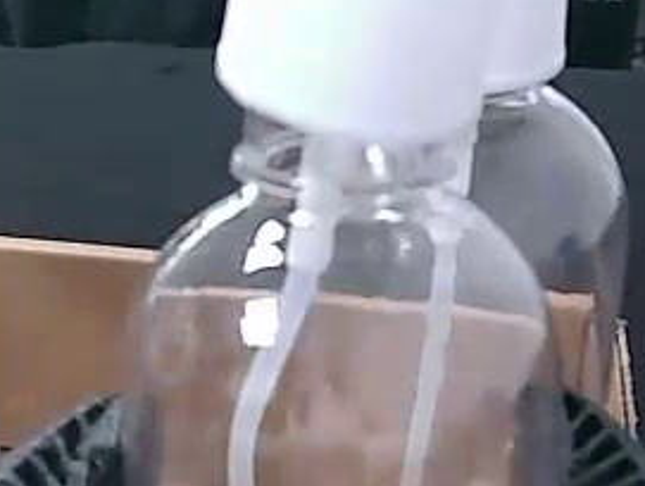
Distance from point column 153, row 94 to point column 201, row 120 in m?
approx. 0.033 meters

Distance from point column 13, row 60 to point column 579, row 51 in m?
approx. 1.613 meters

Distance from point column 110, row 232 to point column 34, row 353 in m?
approx. 0.105 meters

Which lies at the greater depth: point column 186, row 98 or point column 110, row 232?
point column 186, row 98

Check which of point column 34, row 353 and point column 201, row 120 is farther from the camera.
point column 201, row 120

